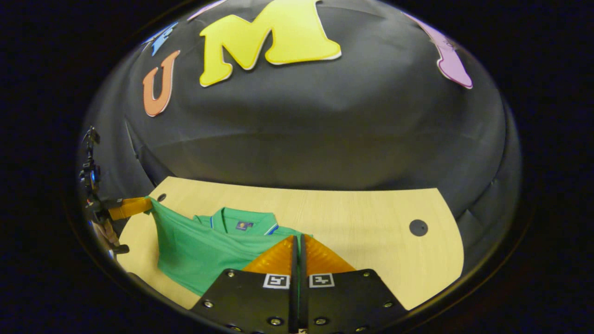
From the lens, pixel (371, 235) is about 25.7 cm away.
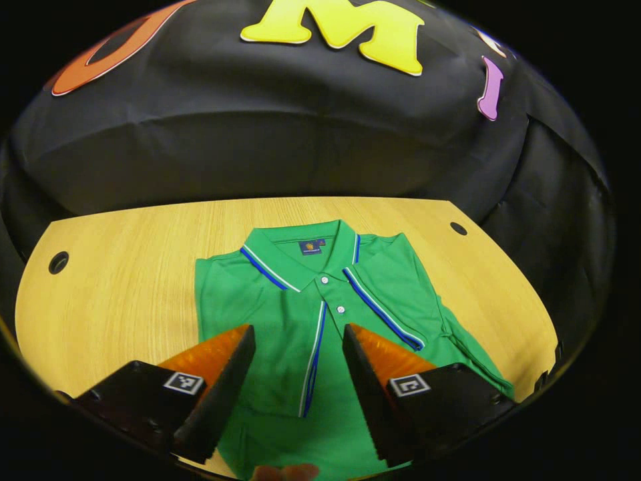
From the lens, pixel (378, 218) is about 40.0 cm away.
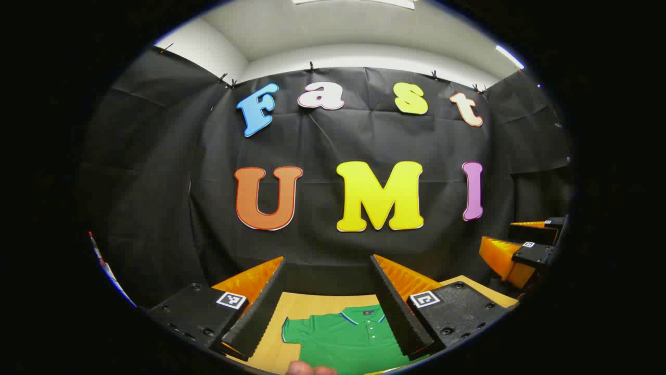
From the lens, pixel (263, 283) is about 9.3 cm away.
